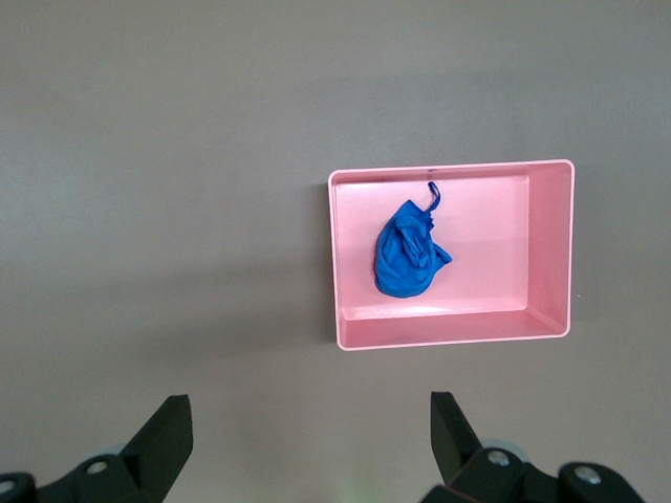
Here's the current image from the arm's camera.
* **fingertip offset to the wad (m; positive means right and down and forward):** 0.115, -0.004, 0.427
